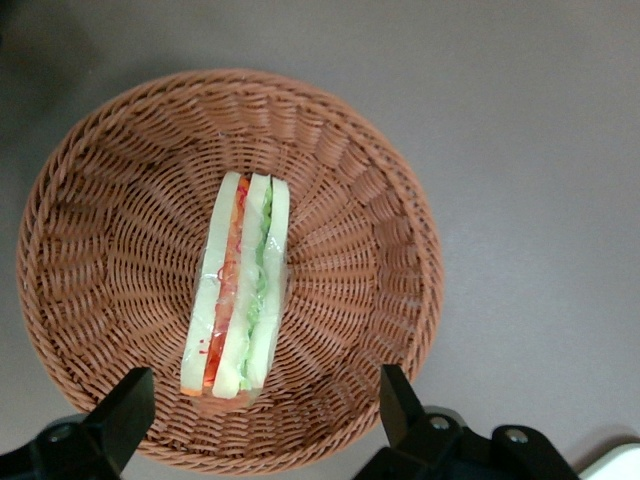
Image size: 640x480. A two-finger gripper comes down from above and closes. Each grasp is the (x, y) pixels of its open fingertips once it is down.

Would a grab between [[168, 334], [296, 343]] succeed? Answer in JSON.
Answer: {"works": true}

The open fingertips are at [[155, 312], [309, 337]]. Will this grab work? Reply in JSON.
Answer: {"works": true}

